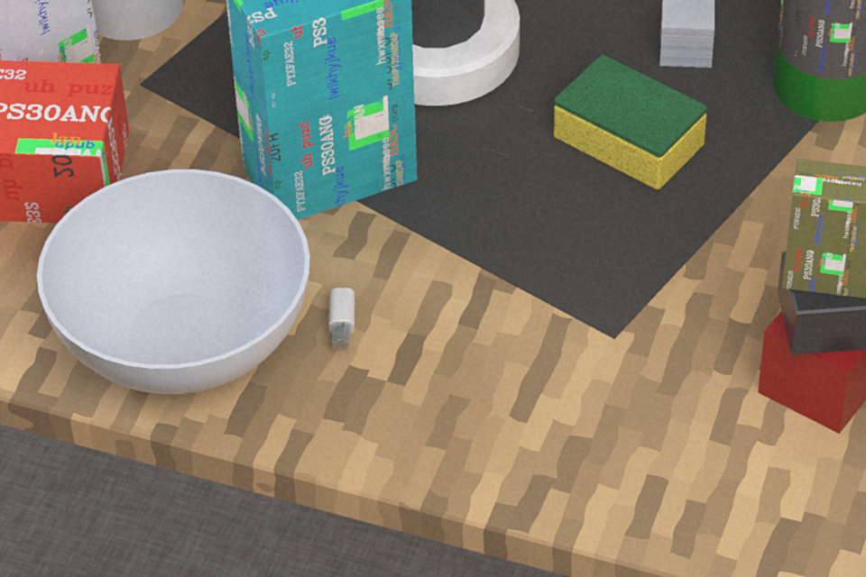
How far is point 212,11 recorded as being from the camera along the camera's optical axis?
195.7 cm

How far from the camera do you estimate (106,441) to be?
170.7 cm

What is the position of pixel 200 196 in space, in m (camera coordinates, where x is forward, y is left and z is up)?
(1.761, 0.151, 0.060)

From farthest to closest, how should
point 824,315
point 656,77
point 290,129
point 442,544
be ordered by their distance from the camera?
1. point 442,544
2. point 656,77
3. point 290,129
4. point 824,315

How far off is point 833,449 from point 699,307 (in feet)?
0.461

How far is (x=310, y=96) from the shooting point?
1.736 metres

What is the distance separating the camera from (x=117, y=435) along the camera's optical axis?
5.573 ft

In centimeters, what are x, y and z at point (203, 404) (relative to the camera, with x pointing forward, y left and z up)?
(170.6, 14.5, -7.3)

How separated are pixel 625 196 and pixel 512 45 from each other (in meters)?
0.145

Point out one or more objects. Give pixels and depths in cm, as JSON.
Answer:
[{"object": "cube", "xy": [687, 32], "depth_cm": 188.3}, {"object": "plug", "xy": [341, 316], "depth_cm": 173.5}]

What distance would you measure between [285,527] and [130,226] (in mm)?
1100

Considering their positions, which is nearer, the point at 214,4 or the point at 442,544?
the point at 214,4

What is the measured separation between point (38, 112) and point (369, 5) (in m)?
0.248

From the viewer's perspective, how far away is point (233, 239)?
176.5cm

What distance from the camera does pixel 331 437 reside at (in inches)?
66.38

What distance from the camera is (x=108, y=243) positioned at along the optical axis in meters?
1.757

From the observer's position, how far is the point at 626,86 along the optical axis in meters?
1.841

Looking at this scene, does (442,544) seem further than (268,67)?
Yes
